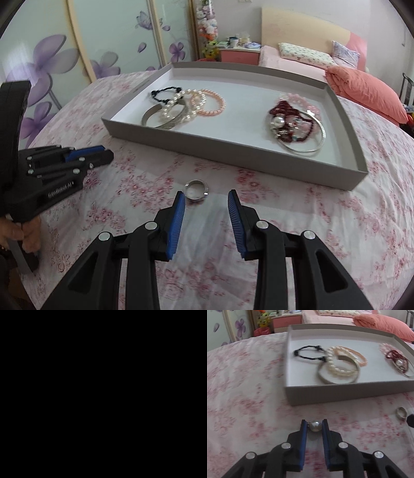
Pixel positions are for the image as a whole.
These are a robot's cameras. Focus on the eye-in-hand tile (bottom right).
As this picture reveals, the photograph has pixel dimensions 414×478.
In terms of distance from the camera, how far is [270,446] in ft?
0.369

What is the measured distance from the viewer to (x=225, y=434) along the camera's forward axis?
0.116 m

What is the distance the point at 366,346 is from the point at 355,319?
53.20 inches

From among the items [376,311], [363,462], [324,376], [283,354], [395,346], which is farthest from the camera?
[376,311]

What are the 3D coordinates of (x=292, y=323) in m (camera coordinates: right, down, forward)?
(-0.280, -1.078, 1.564)

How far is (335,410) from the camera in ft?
0.467

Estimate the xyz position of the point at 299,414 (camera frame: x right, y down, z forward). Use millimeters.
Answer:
(-13, 25, 138)

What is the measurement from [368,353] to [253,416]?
0.830 feet

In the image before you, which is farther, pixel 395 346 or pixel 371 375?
pixel 395 346

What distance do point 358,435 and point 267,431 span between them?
10.4cm

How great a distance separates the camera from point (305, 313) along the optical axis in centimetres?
145.0

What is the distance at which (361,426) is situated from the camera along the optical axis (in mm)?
127

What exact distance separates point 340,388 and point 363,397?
4.9 cm

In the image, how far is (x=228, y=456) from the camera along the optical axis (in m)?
0.099

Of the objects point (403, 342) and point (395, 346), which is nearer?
point (403, 342)

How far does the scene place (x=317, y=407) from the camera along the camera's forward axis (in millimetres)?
145

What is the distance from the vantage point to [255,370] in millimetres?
190

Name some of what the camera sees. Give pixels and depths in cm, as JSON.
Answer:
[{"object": "large pearl bead", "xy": [315, 426], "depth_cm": 12.3}, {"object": "pink floral bedspread", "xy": [229, 404], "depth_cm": 14.5}]
